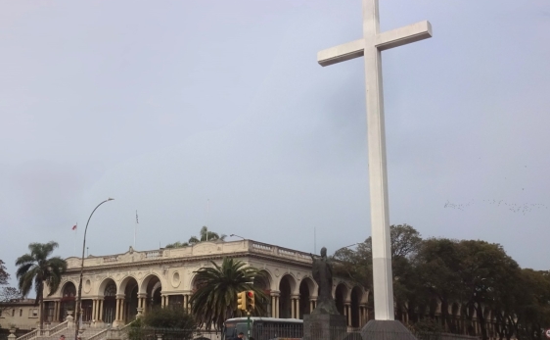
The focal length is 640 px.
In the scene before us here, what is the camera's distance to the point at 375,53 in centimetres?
3098

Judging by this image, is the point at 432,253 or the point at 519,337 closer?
the point at 432,253

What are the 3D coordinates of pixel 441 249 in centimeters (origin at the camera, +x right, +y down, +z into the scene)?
(1520, 722, 5819)

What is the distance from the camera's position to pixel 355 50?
31.5 meters

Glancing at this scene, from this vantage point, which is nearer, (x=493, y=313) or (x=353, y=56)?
(x=353, y=56)

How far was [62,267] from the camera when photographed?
68619 mm

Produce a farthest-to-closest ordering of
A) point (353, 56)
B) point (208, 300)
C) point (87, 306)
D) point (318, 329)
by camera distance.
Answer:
point (87, 306) > point (208, 300) > point (353, 56) > point (318, 329)

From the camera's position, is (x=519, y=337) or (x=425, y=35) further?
(x=519, y=337)

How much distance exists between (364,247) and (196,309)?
16598 millimetres

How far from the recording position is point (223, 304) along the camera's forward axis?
4944 cm

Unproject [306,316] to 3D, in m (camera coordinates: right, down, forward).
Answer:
(1.35, 6.22, 26.99)

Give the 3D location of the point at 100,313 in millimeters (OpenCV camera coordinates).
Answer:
(-19013, 15548, 69015)

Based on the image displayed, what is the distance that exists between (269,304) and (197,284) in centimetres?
757

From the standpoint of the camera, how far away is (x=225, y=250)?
5936cm

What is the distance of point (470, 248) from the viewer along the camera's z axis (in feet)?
196

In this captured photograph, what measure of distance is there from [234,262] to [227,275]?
6.50 m

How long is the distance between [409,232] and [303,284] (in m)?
14.4

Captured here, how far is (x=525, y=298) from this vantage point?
61.2 metres

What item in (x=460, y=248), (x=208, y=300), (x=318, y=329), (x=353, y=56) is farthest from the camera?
(x=460, y=248)

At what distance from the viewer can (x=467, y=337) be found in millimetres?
37370

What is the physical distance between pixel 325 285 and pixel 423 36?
12123 millimetres

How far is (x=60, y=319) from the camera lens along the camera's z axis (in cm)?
7332

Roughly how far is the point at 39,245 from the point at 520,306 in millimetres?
49582
